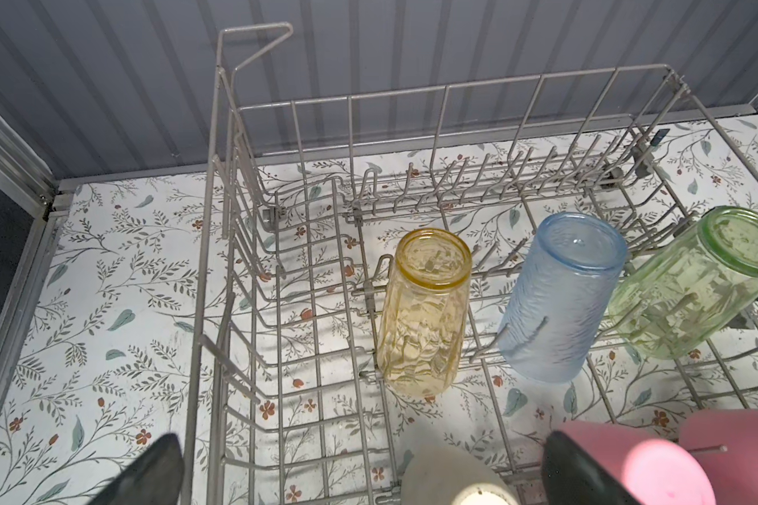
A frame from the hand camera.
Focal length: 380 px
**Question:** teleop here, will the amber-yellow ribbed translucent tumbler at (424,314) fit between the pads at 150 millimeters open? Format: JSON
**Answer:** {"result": true}

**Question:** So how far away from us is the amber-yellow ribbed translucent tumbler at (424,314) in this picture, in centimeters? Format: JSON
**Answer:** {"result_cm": 30.1}

